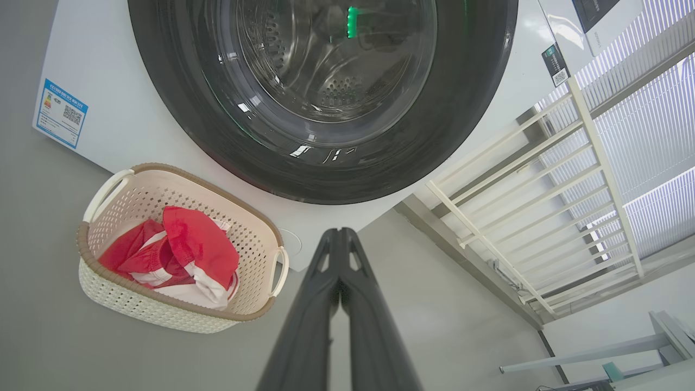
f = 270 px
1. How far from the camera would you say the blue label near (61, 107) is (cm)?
40.9
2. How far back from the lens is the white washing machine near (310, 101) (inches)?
17.9
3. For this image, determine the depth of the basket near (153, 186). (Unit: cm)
44.7
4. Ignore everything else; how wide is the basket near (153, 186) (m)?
0.282
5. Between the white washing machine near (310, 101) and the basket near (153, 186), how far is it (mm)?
304
